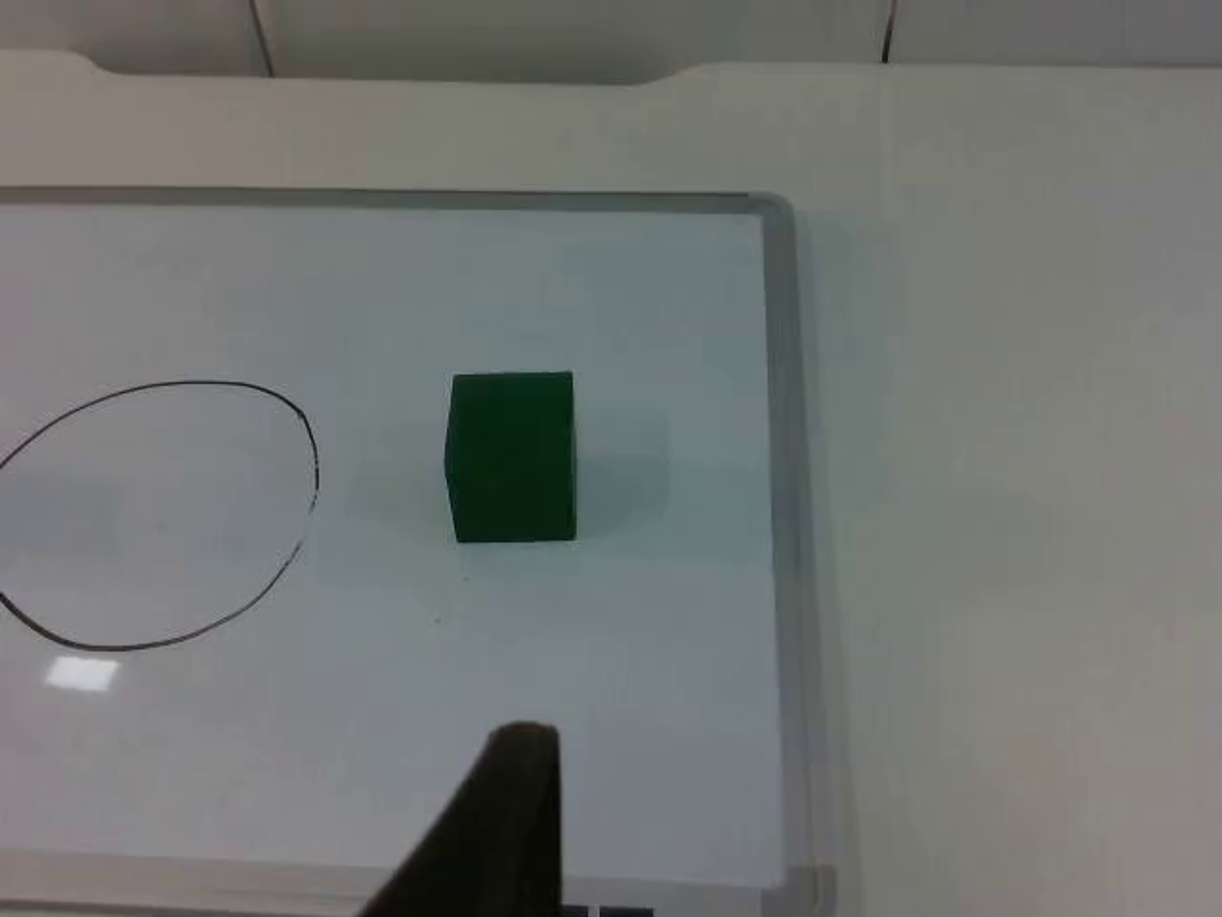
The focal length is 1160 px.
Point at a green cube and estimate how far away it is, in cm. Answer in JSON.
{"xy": [510, 453], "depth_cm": 43.6}
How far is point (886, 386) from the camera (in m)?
0.526
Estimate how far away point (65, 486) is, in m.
0.503
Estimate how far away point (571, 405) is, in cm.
45.2
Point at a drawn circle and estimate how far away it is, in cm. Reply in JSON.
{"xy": [159, 505], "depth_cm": 49.3}
